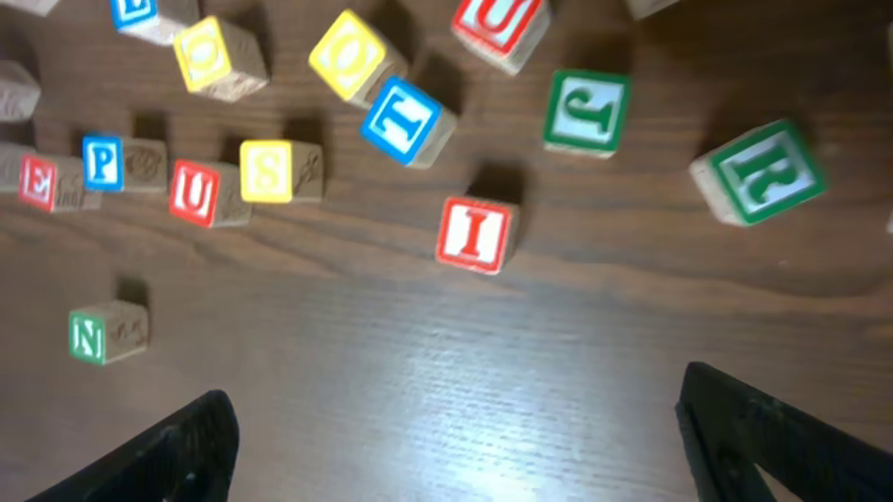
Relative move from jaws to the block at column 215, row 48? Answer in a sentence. From the current fingertip position, the block at column 215, row 48 is reached by moving 116 mm left, 69 mm up and 176 mm forward.
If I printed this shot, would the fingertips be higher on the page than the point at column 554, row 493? Yes.
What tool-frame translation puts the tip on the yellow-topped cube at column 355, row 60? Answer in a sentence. The TCP reaches the yellow-topped cube at column 355, row 60 after a tool-frame translation of 41 mm left, 64 mm up and 151 mm forward.
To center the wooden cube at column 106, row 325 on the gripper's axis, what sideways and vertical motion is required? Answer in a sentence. The sideways and vertical offset from the gripper's axis to the wooden cube at column 106, row 325 is 206 mm left and 85 mm down.
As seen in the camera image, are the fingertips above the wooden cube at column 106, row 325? No.
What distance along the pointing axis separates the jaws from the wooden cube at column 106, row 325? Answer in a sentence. The approach depth from the fingertips to the wooden cube at column 106, row 325 is about 157 mm.
